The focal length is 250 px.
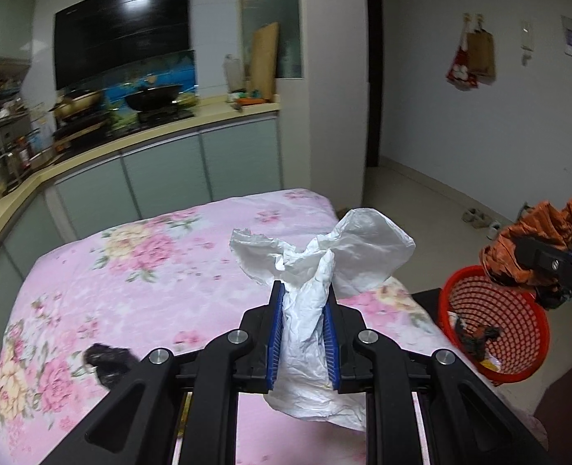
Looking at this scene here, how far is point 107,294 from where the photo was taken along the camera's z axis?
30.1cm

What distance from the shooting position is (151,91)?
2.926 ft

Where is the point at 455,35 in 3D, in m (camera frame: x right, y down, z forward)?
(1.226, -1.455, 1.121)

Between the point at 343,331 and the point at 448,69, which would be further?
the point at 448,69

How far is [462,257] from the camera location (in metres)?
1.23

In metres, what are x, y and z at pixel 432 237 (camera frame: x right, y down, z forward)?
(0.923, 0.036, 1.413)

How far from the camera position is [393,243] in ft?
0.36

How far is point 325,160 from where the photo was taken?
1.05m

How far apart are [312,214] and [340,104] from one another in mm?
722

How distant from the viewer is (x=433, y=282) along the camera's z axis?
3.683 ft

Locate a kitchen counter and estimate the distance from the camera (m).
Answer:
(134, 139), 0.873 m

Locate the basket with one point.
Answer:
(501, 324)

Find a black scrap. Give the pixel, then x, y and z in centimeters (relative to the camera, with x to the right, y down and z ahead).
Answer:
(107, 361), at (-17.8, 12.8, 18.2)

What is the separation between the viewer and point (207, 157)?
1.07 metres

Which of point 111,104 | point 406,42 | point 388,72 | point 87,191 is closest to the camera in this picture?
point 87,191

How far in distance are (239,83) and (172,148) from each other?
676 mm

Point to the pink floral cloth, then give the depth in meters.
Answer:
(142, 266), 0.349 meters

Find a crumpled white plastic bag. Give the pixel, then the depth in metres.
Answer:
(319, 274), 0.106 metres

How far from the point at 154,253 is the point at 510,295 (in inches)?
23.41

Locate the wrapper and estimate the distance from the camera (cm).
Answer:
[503,255], 12.5 cm

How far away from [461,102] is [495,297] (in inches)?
71.09

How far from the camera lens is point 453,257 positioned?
1252 millimetres

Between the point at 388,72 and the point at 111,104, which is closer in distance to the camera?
the point at 111,104
